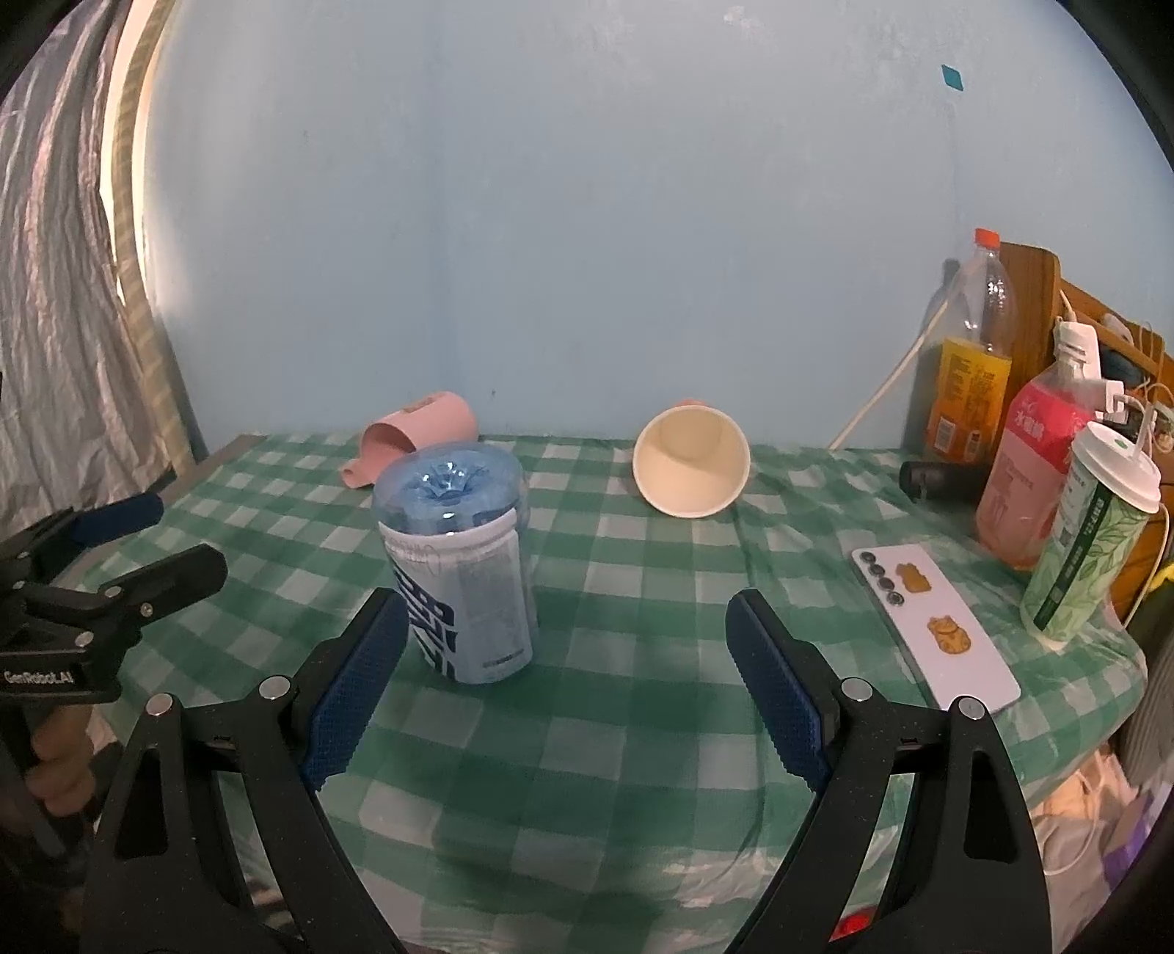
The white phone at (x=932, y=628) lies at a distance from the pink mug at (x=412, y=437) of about 39.8 centimetres.
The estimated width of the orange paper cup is 9.1 centimetres.
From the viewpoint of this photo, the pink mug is 34.4 centimetres away.
